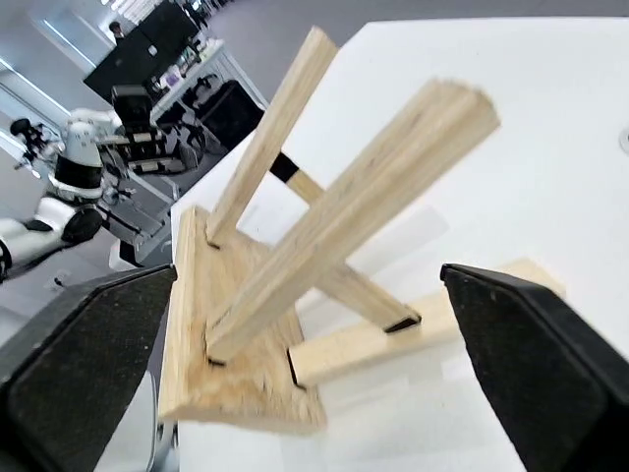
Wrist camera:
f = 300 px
lens-to-point x=44, y=391 distance (mm) = 54
point x=65, y=311 observed depth (mm) = 61
distance point x=116, y=421 to point x=45, y=322 (mm) = 31
point x=95, y=392 depth value (mm) = 66
viewer distance to point x=116, y=421 (mm) = 73
point x=491, y=303 depth estimate (mm) = 70
direct distance point x=65, y=311–point x=491, y=303 (mm) = 93
depth to point x=88, y=418 (mm) = 64
